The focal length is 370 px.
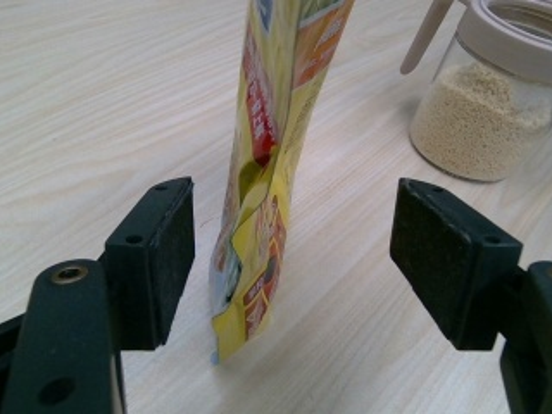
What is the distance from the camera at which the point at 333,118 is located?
28.4 cm

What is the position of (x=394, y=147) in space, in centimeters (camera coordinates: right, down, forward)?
(8.5, -4.3, 27.0)

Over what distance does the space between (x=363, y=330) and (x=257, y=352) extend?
51 mm

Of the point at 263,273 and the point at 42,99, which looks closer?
the point at 263,273

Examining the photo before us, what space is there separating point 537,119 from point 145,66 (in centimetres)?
27.4

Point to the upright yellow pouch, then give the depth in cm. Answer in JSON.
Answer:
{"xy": [271, 173], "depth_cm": 7.3}

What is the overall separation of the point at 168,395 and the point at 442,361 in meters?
0.120

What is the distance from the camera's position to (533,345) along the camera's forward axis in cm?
6.8

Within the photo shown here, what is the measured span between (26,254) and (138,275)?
140 mm

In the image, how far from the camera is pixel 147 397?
0.473ft

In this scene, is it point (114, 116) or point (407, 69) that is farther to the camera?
point (407, 69)

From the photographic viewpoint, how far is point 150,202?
8.9cm

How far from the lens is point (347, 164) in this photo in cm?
25.1

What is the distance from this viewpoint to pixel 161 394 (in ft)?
0.477

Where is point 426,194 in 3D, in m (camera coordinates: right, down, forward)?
(0.039, -0.003, 0.097)

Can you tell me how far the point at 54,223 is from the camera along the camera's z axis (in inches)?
7.49

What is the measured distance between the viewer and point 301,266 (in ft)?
0.635

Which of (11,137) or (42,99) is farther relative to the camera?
(42,99)
